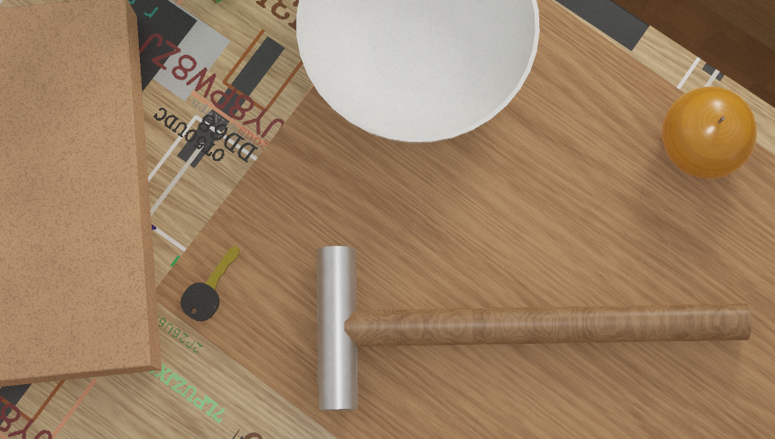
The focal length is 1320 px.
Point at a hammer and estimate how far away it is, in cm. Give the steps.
Pixel: (486, 326)
Endpoints: (317, 328), (750, 328)
Size in the image = 750 − 317 = 433 px
True size ≈ 29.3 cm
Depth = focal length × true size ÷ size in the image = 1320 × 29.3 ÷ 433 = 89.3 cm
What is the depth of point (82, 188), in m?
0.892
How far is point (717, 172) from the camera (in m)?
0.896
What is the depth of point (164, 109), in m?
0.946
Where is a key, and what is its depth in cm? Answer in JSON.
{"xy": [207, 292], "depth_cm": 91.8}
